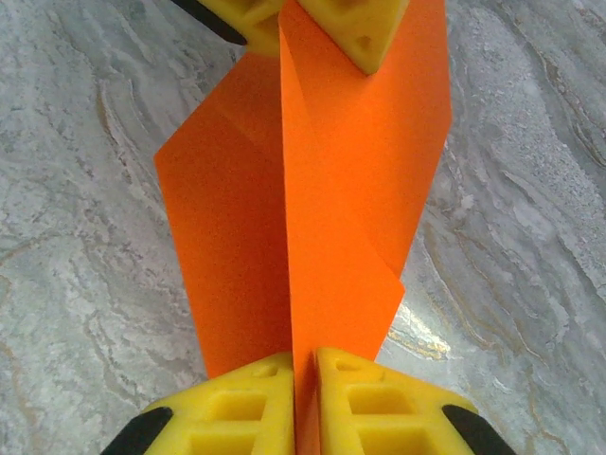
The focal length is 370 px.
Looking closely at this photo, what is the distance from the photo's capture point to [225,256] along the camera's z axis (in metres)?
0.120

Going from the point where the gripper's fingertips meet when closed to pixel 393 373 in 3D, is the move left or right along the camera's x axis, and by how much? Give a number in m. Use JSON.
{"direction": "right", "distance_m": 0.018}

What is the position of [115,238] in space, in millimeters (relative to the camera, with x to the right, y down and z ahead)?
(-58, 3, 114)

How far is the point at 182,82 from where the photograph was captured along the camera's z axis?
143 mm

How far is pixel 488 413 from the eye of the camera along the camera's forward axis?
0.129 m

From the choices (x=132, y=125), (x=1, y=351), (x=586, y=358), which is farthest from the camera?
(x=586, y=358)

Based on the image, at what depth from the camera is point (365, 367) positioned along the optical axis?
0.080 m

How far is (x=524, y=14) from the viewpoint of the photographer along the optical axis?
250 millimetres

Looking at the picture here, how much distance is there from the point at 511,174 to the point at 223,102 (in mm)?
141

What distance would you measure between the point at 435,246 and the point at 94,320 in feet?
0.404

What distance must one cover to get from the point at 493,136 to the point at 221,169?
14.2cm

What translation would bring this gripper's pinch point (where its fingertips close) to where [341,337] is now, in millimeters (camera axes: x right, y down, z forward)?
(10, -3, 14)

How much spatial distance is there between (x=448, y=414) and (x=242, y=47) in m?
0.155

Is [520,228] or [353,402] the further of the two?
[520,228]

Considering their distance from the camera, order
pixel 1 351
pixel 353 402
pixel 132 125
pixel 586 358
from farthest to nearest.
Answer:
pixel 586 358
pixel 132 125
pixel 1 351
pixel 353 402

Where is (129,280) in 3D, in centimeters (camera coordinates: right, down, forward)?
(-5.2, 1.6, 11.0)

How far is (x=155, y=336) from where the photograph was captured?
0.107 m

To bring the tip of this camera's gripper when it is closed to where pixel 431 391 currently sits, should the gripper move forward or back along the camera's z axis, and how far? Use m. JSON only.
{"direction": "back", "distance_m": 0.024}

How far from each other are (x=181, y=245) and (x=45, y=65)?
0.081 metres

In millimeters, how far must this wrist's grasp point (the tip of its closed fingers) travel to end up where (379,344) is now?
40

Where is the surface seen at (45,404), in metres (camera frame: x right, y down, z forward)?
(-0.066, 0.045, 0.093)

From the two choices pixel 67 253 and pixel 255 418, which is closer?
pixel 255 418

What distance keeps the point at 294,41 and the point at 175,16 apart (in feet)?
0.299

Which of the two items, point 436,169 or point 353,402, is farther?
point 436,169

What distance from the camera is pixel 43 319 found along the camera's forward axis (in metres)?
0.100

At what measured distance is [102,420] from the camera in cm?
9.5

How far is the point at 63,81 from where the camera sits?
0.128 metres
